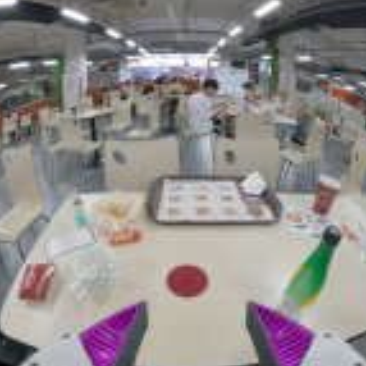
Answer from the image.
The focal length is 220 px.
### What's the length of the vector from the red round disc at pixel (x=188, y=280) to the dark red cup at pixel (x=323, y=195)?
52.5 cm

### The white desk at pixel (x=198, y=321) and the dark rectangular tray at pixel (x=210, y=201): distance?
42.2 cm

### How far is the white desk at pixel (x=198, y=321) from where the picture was taken?
35.8 cm

### Distance from camera to the dark rectangular tray at pixel (x=210, y=201) minus distance to the red round disc at pixel (x=188, y=280): what is it?
27.7 cm

### How far is the spot at (x=300, y=136) from me, looking through this camera?
250.3 cm

### The spot at (x=129, y=70) farther than the dark red cup at pixel (x=323, y=195) by?
615.7 cm

### What's the as-the-crow-flies distance from the spot at (x=318, y=157) to the spot at (x=259, y=44)?
601.1 cm

